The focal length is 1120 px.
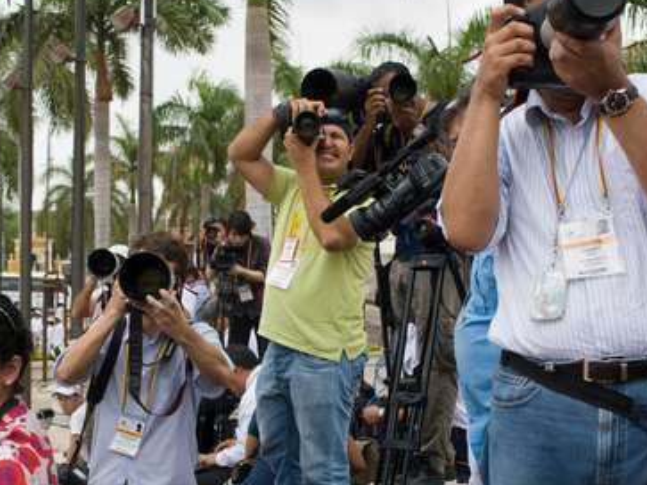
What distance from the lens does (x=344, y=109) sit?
4.44m

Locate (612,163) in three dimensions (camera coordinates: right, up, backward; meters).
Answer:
(0.56, 0.15, -2.21)

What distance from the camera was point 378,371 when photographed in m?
7.00

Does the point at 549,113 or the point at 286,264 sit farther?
the point at 286,264

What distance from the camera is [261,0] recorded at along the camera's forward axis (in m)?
16.3

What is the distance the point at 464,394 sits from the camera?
4.06 m

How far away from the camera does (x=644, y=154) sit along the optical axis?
2.05 metres

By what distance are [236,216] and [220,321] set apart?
2.30 feet

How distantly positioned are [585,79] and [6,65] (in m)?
28.8

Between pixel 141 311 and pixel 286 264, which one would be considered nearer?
pixel 141 311

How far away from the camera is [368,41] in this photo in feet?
89.6

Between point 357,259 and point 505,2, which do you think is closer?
point 505,2

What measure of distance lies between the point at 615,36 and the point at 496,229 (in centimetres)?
46

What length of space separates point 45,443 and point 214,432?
4260 millimetres

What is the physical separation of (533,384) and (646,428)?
0.72ft

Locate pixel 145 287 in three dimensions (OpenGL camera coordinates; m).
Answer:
(-0.58, -0.15, -3.62)

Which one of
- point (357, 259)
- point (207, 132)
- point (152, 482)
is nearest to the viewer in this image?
point (152, 482)

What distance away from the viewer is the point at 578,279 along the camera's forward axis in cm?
219

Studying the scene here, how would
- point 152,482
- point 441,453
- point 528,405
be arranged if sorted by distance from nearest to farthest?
point 528,405 → point 152,482 → point 441,453

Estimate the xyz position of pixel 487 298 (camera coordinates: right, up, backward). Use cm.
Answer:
(57, -20, -395)

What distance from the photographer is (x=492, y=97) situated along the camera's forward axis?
7.14ft

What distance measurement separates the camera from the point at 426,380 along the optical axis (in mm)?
3807

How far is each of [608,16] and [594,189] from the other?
43 cm
